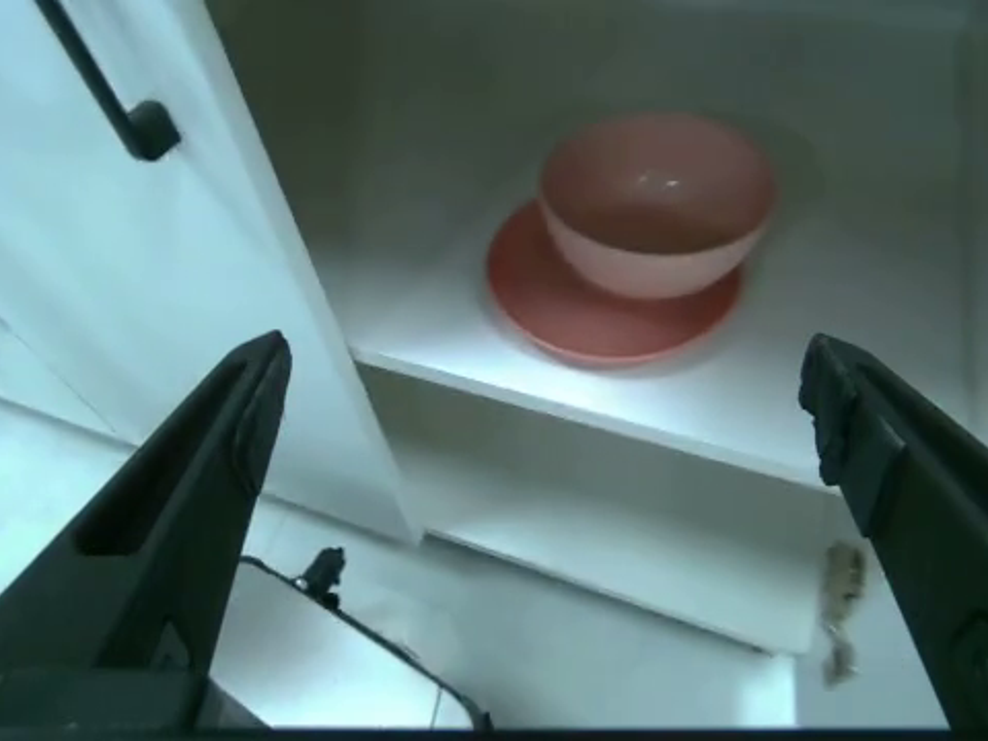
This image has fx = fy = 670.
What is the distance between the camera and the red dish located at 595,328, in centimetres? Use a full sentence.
The range from the camera to the red dish located at 595,328 is 40.0 cm.

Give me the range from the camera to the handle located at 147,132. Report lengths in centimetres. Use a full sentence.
The distance between the lens and the handle located at 147,132 is 28.2 cm.

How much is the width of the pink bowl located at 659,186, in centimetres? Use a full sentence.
The pink bowl located at 659,186 measures 13.0 cm across.

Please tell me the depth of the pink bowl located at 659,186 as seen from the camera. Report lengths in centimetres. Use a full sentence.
Measured from the camera, the pink bowl located at 659,186 is 43.8 cm away.

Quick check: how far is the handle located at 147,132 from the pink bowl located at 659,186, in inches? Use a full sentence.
The pink bowl located at 659,186 lies at a distance from the handle located at 147,132 of about 11.8 in.

